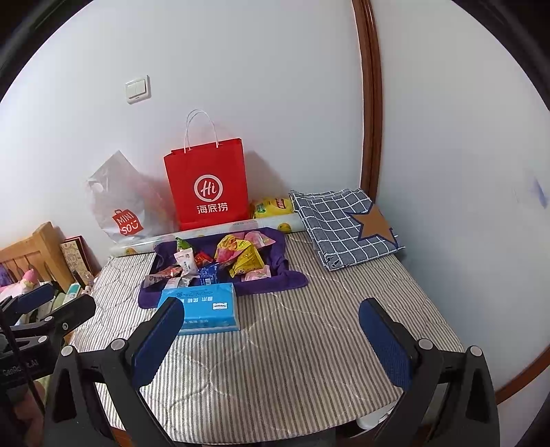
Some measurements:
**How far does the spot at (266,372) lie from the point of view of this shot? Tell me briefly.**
Looks like 0.304 meters.

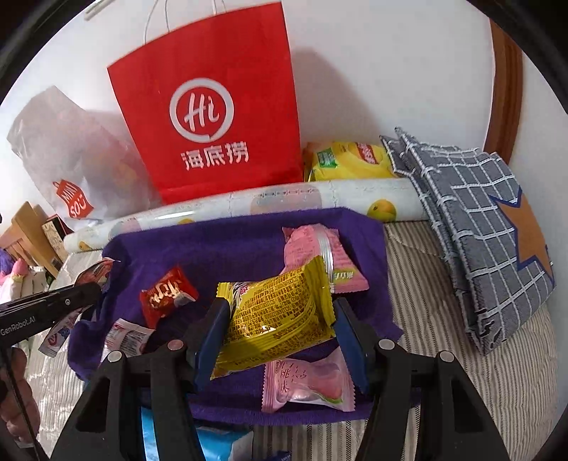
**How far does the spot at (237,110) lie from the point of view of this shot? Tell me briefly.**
Looks like 0.210 meters.

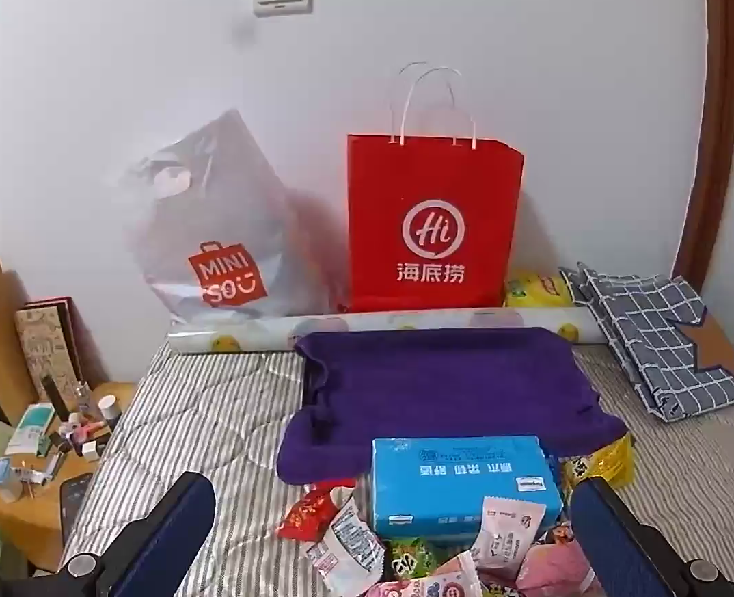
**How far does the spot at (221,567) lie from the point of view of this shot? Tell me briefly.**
Looks like 0.288 meters.

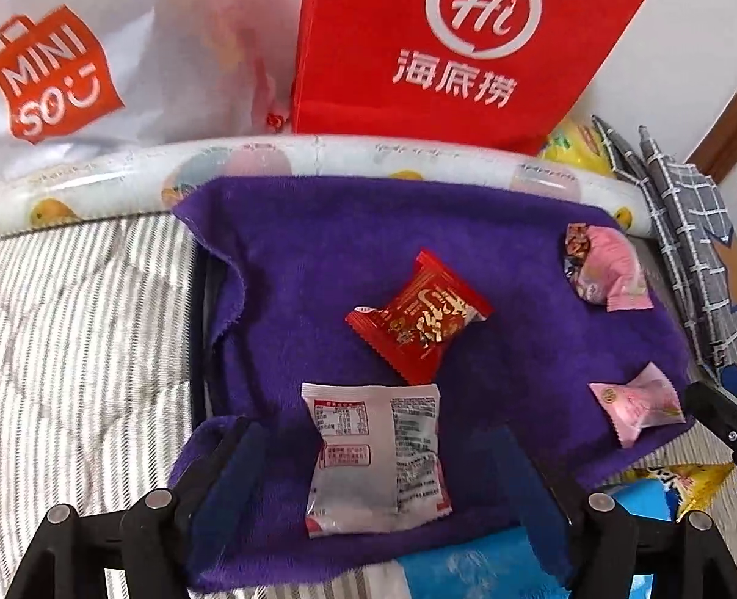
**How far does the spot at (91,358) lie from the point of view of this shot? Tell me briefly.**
Looks like 0.168 meters.

